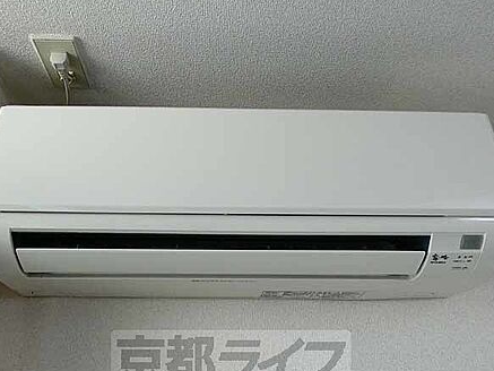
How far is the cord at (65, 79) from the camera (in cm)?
69.5
